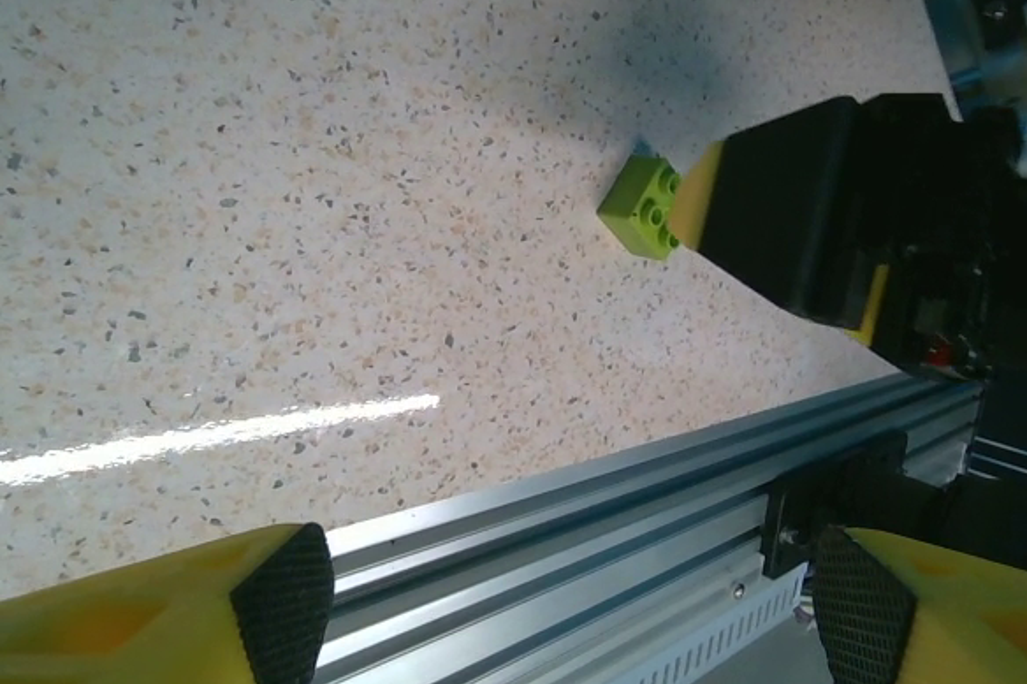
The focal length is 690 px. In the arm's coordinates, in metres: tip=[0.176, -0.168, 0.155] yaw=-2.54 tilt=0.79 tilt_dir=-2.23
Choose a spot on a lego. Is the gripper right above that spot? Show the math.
Lego: pixel (635, 208)
Going straight down, the gripper lands at: (224, 334)
Error right in the picture ≈ 0.153 m
Error up in the picture ≈ 0.026 m
Picture right, in the arm's axes = (cos(yaw), sin(yaw)) = (cos(-2.54), sin(-2.54)) = (-0.824, -0.566)
Picture up, in the arm's axes = (-sin(yaw), cos(yaw)) = (0.566, -0.824)
Move = error right × picture right + error up × picture up = 0.153 × (-0.824, -0.566) + 0.026 × (0.566, -0.824) = (-0.111, -0.108) m
New position = tip + move = (0.176, -0.168) + (-0.111, -0.108) = (0.065, -0.276) m
Length of the move = √((-0.111)² + (-0.108)²) = 0.155 m
Lined up (within 0.02 m)? 0.155 ≥ 0.02, so no
